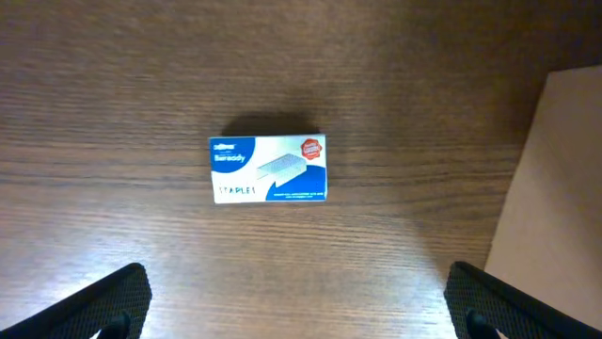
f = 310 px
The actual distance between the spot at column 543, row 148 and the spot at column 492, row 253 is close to 5.7 centimetres.
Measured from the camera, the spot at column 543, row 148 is 13.5 centimetres away.
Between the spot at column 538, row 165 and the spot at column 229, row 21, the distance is 15.4 centimetres.
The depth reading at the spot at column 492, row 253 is 15.5 centimetres.
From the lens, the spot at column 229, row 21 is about 14.0 centimetres away.
